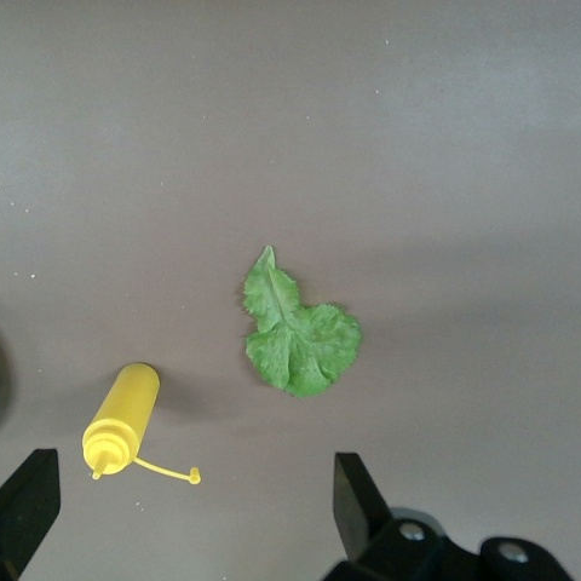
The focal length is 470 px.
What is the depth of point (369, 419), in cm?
54.4
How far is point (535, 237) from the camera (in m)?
0.501
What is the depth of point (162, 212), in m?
0.486
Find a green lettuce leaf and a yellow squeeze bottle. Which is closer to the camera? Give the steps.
Green lettuce leaf: at (303, 345), depth ≈ 50.9 cm
Yellow squeeze bottle: at (114, 435), depth ≈ 38.2 cm
Comparison: 38.2 < 50.9
Closer to the camera: yellow squeeze bottle
